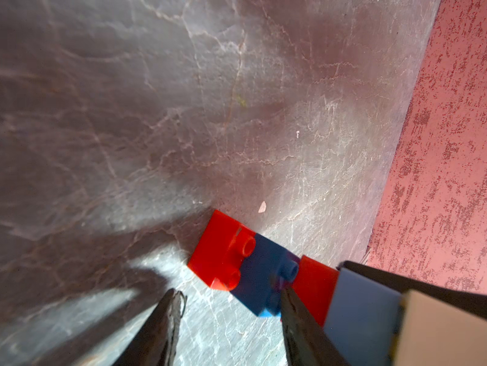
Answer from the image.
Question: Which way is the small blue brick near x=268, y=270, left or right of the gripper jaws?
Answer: Right

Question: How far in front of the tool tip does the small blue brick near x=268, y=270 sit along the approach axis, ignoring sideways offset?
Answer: 0.3 inches

